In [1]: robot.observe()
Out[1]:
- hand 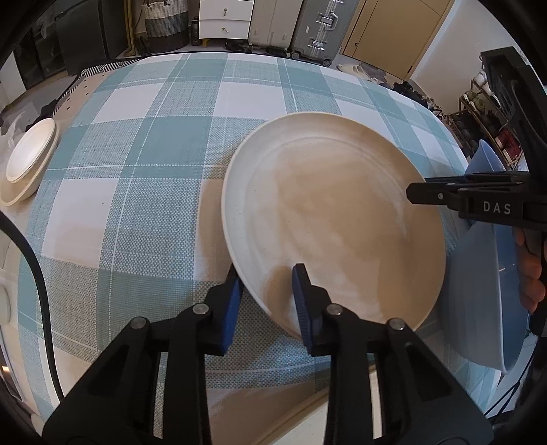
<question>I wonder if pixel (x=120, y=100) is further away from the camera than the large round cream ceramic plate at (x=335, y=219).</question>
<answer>Yes.</answer>
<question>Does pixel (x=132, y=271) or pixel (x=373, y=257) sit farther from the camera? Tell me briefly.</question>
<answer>It would be pixel (x=373, y=257).</answer>
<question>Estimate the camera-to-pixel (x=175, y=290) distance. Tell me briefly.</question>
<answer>It's 0.143 metres away.</answer>
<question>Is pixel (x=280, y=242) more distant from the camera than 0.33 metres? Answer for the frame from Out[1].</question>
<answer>No.</answer>
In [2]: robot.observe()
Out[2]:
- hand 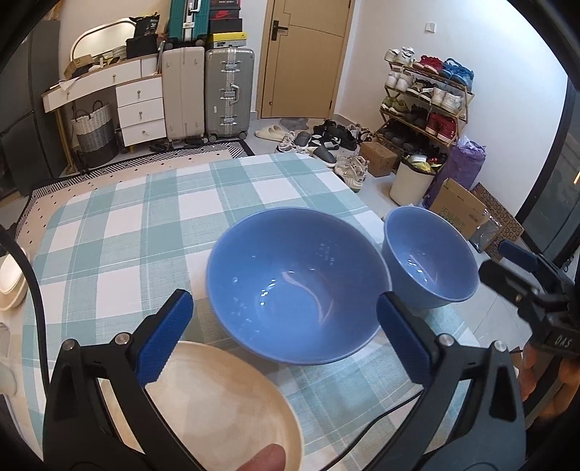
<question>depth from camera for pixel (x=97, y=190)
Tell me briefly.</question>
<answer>I'd estimate 0.466 metres.</answer>
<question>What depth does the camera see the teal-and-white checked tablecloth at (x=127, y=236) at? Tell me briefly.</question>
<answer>The camera is 0.378 metres from the teal-and-white checked tablecloth at (x=127, y=236).</answer>
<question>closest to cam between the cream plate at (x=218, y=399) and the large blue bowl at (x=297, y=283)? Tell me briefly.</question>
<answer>The cream plate, it seems.</answer>
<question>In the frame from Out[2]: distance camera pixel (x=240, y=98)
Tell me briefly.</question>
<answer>It's about 1.818 metres away.</answer>
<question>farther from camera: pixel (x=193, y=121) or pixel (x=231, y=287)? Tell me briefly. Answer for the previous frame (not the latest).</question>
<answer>It's pixel (x=193, y=121).</answer>
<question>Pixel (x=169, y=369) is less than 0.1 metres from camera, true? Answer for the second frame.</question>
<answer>No.</answer>
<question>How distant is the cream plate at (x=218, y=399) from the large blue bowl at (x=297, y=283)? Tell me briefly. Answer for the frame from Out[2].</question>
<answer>The distance is about 0.201 metres.</answer>
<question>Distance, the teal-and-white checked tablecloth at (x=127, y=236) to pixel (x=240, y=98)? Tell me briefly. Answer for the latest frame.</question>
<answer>Close to 1.898 metres.</answer>
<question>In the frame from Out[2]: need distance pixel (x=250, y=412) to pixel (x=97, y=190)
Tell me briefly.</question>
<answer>0.655 metres</answer>
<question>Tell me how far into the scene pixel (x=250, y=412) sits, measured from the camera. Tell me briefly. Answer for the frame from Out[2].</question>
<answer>Roughly 0.196 metres.</answer>
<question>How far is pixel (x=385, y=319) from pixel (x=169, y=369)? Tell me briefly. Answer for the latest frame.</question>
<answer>Looks like 0.266 metres.</answer>
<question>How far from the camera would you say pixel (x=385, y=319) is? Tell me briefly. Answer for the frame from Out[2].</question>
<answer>About 0.096 metres from the camera.</answer>
